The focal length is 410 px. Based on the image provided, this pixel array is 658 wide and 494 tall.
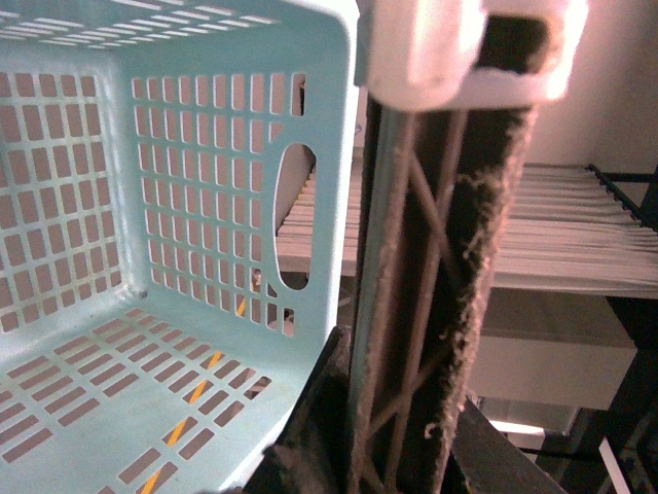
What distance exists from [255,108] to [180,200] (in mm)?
106

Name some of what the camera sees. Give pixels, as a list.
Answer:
- white band (468, 53)

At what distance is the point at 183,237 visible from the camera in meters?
0.343

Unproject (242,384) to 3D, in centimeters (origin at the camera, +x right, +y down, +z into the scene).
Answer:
(-6.4, 9.8, 30.4)

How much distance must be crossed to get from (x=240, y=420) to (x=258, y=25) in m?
0.244

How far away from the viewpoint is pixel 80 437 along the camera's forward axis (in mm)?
258

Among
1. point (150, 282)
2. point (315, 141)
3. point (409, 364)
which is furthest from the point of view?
point (150, 282)

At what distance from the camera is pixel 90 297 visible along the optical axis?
343 mm

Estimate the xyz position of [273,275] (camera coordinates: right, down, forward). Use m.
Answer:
(-0.040, 0.017, 0.301)

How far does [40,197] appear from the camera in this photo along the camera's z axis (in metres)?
0.287

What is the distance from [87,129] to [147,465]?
0.240 metres

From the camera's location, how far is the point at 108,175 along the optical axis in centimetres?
33.1

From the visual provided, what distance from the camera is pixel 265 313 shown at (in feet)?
1.052

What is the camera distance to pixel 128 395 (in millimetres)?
288

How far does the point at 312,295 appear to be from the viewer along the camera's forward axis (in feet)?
0.962

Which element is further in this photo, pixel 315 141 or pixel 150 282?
pixel 150 282

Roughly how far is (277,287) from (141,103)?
0.172 meters

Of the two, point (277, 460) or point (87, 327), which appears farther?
point (87, 327)
